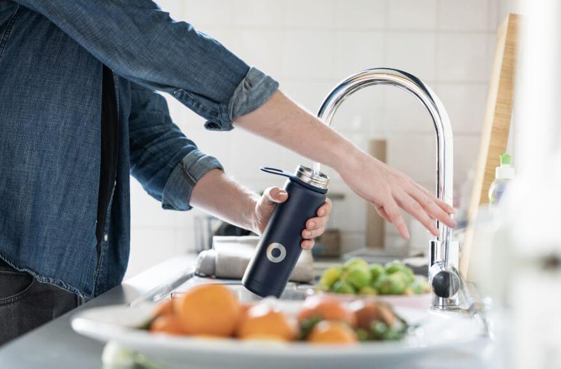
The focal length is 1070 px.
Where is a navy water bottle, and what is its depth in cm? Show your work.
Position in the image: (285, 231)
Edges: (259, 295), (311, 169)
Size in the image = sqrt((311 - 259)^2 + (295 - 169)^2) = 136 px
True size ≈ 22.9 cm
Distance from the camera = focal length * true size / size in the image = 1070 * 22.9 / 136 = 180.2 cm
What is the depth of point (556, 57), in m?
1.07
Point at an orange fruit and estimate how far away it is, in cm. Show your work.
Position in the image: (208, 310)
Edges: (173, 306), (240, 314)
Size in the image = sqrt((240 - 173)^2 + (314 - 306)^2) = 67 px
True size ≈ 8.4 cm
Distance from the camera = focal length * true size / size in the image = 1070 * 8.4 / 67 = 134.1 cm
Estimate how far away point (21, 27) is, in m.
1.96
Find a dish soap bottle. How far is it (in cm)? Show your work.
Position in the image: (501, 179)
Edges: (492, 205), (509, 154)
Size in the image = sqrt((509 - 492)^2 + (205 - 154)^2) = 54 px
True size ≈ 10.5 cm
Distance from the camera = focal length * true size / size in the image = 1070 * 10.5 / 54 = 208.1 cm
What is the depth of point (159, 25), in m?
1.73
